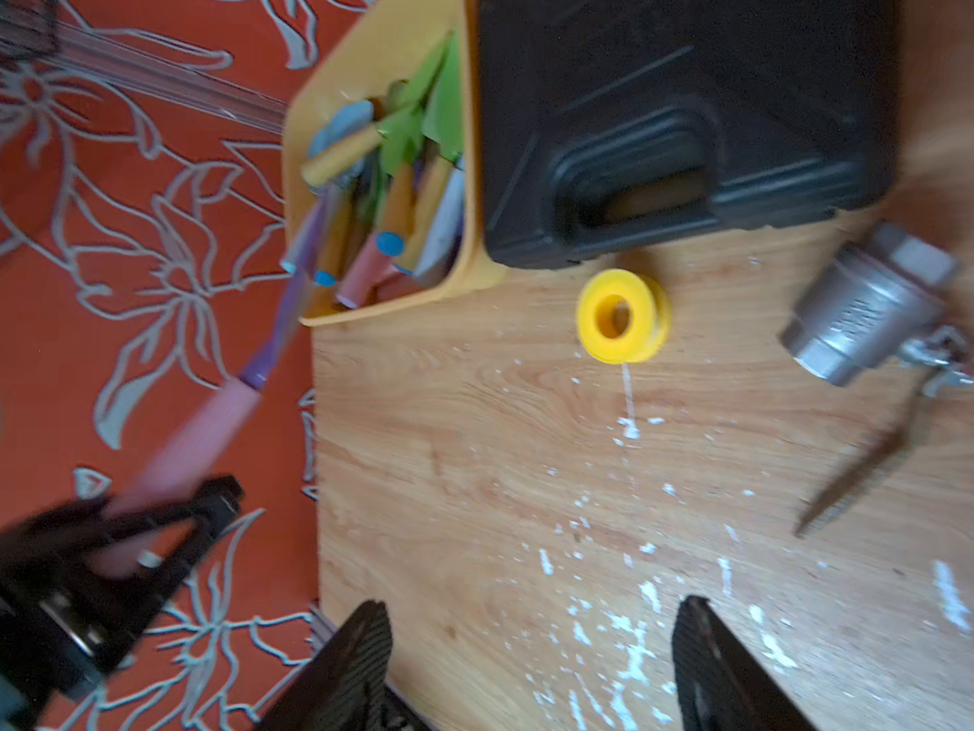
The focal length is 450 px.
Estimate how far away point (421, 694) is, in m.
0.52
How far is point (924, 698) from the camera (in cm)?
21.3
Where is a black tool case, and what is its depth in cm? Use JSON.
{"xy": [686, 107], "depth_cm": 21.4}
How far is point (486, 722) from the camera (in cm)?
44.0
